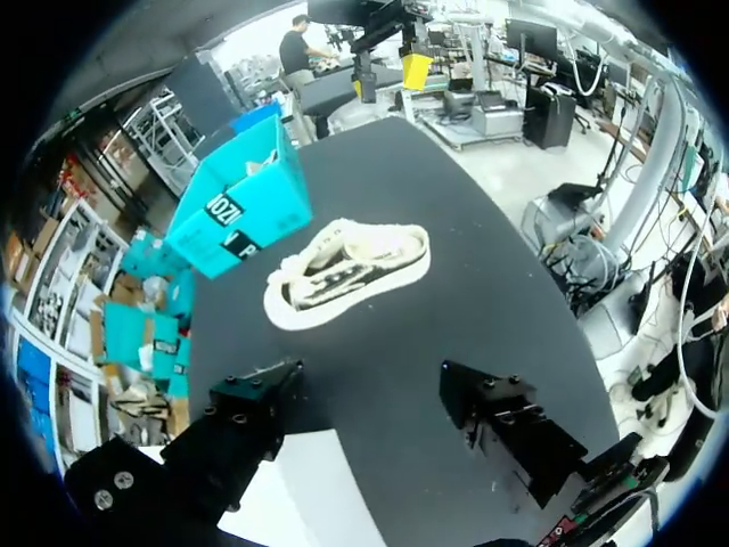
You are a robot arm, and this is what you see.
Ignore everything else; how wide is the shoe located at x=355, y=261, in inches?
Just about 4.5 inches.
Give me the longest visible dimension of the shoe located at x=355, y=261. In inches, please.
Maybe 10.1 inches.
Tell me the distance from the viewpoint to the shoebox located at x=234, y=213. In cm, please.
37.7 centimeters, roughly.
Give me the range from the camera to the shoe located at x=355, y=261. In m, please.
Maybe 0.280 meters.
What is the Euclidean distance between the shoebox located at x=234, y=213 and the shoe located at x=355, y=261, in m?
The distance is about 0.272 meters.
